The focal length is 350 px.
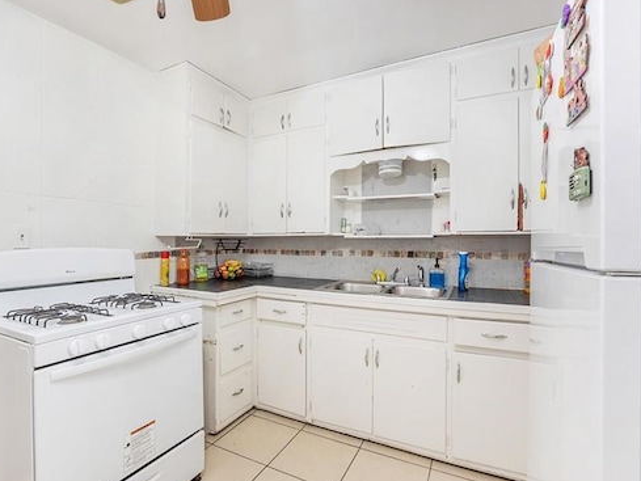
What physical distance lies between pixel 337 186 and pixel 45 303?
2.00m

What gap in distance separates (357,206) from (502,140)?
1.10 metres

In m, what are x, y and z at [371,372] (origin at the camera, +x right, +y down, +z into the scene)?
(0.30, 0.79, 2.13)

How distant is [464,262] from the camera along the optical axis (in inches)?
94.6

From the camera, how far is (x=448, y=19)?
75.0 inches

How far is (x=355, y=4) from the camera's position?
1.74m

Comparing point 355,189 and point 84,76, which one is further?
point 355,189

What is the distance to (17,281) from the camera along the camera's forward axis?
5.06 feet

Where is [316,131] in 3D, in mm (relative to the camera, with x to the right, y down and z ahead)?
(-41, -834, 2654)

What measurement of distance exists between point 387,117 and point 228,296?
1.60 m

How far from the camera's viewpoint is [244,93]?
2.79 m

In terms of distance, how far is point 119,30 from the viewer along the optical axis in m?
1.89

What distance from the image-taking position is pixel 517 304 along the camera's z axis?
184cm

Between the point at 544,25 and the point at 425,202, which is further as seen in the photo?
the point at 425,202

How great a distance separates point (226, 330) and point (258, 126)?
5.50 ft

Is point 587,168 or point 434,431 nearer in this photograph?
point 587,168

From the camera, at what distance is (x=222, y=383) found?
2197 mm

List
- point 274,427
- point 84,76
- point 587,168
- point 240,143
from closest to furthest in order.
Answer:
point 587,168 → point 84,76 → point 274,427 → point 240,143

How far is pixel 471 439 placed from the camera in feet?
6.29

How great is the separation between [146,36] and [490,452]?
298 centimetres

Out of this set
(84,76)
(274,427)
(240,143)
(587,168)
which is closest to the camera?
(587,168)

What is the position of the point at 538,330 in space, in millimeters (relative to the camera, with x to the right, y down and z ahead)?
(637, 266, 1085)

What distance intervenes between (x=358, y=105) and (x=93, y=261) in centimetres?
197
